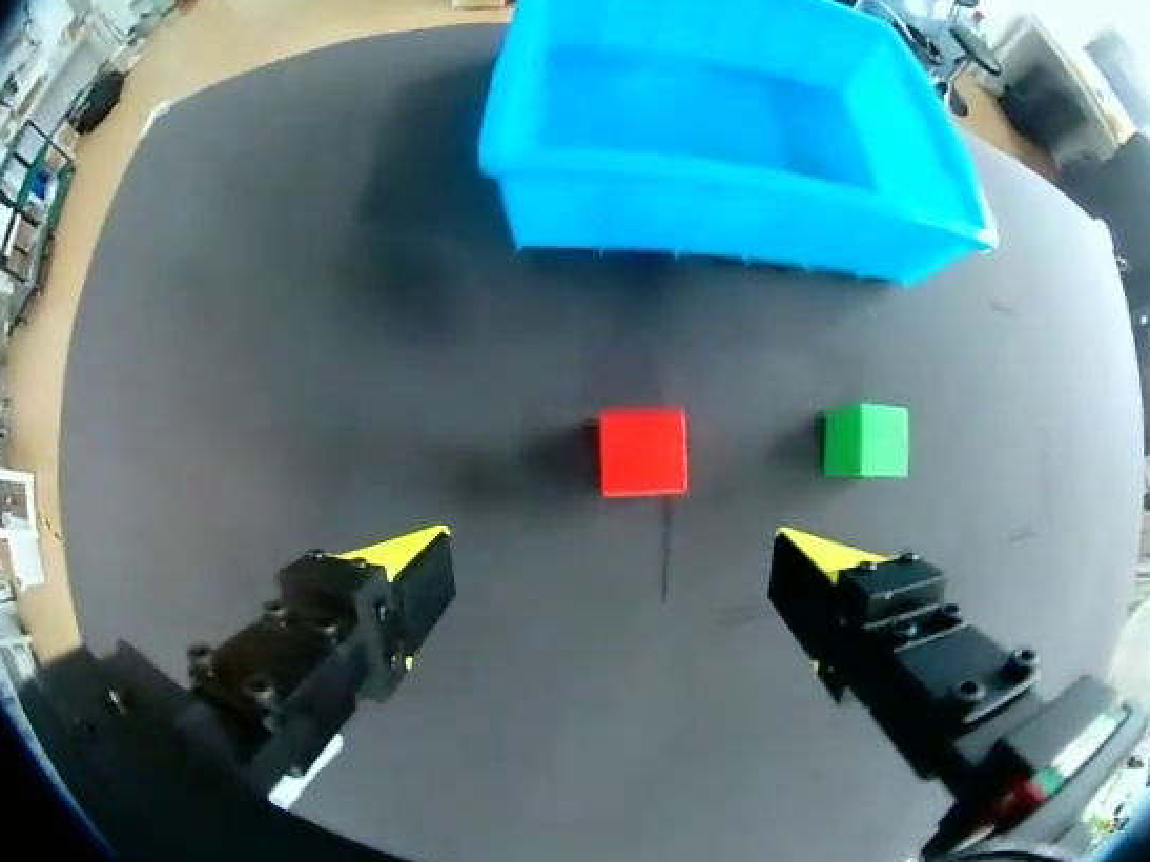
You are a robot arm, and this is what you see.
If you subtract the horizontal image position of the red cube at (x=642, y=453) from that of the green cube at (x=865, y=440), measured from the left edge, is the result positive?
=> yes
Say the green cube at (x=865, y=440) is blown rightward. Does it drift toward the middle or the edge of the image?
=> the edge
